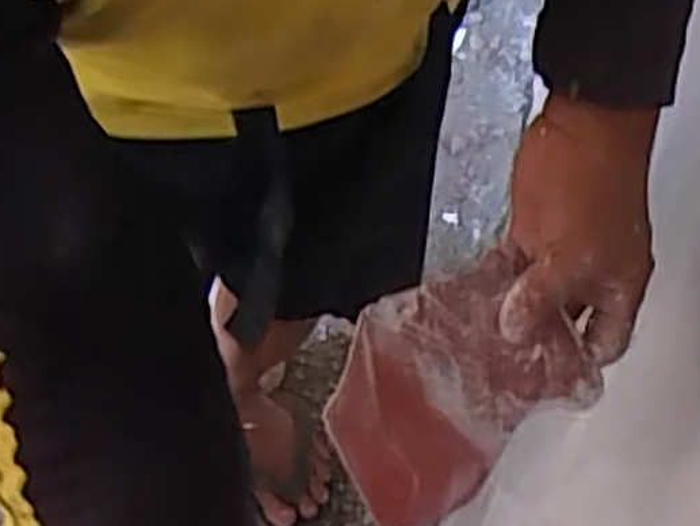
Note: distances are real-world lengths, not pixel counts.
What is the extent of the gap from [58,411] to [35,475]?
0.026 m

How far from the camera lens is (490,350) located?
563 mm

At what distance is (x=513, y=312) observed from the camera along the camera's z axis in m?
0.554

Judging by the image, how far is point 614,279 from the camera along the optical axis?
54.5 cm

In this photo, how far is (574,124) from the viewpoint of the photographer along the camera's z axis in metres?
0.533

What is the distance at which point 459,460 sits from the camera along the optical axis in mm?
553

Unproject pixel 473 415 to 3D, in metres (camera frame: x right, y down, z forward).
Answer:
(0.065, 0.082, 0.556)

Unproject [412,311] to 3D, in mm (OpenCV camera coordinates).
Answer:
(33, 27, 564)

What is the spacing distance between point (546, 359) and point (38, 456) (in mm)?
297

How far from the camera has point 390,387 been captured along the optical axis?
0.556m

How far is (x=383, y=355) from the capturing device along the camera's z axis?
0.559 metres

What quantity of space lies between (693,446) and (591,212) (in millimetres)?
156

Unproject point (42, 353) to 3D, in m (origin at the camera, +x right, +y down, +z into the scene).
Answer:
(-0.115, 0.034, 0.366)

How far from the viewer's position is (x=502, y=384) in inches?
21.98

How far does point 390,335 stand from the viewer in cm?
56.2

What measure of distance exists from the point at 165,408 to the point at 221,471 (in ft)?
0.111
